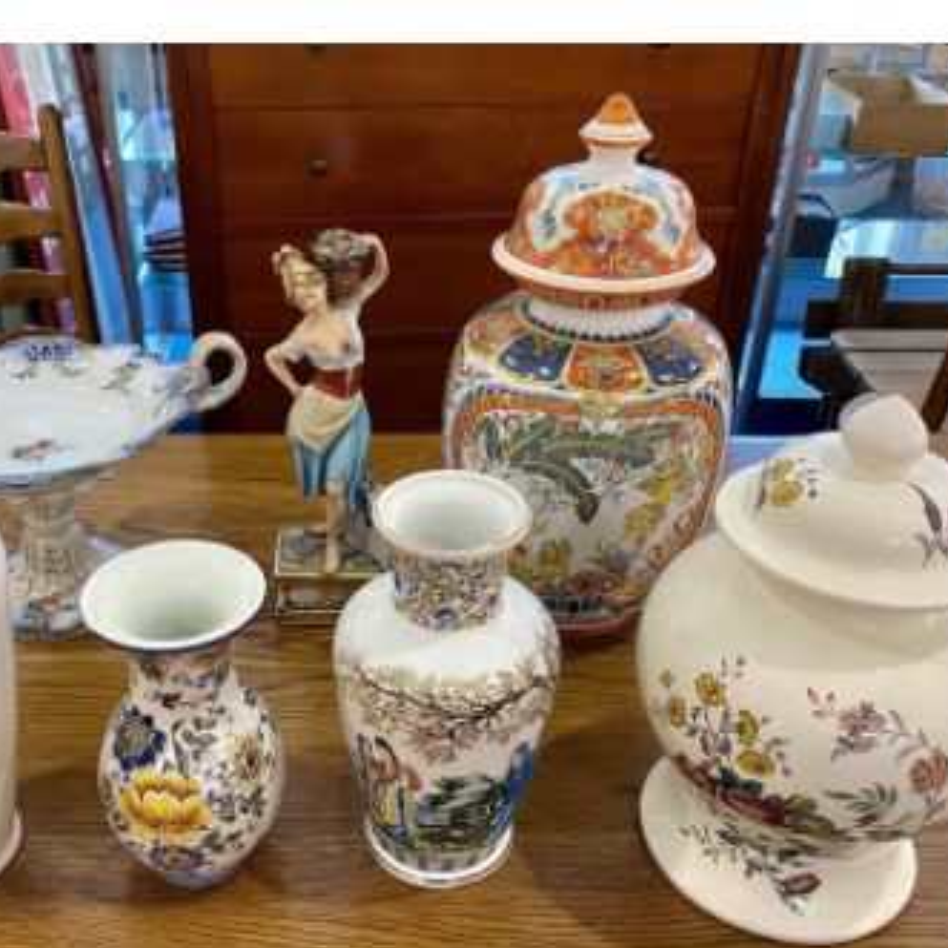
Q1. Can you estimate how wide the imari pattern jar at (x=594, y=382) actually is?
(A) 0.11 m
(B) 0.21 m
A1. B

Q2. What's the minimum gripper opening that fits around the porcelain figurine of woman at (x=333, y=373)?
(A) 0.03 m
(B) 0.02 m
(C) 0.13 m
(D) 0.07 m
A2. D

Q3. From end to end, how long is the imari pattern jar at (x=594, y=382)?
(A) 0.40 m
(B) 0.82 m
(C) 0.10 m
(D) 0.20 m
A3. A

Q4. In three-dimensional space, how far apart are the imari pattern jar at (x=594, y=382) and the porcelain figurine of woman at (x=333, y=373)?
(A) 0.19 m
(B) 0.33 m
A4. A

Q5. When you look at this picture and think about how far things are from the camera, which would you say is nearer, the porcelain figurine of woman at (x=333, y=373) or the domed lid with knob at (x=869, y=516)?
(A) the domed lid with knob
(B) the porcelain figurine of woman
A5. A

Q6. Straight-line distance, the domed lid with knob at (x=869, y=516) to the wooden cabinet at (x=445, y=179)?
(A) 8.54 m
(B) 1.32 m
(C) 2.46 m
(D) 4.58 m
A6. B

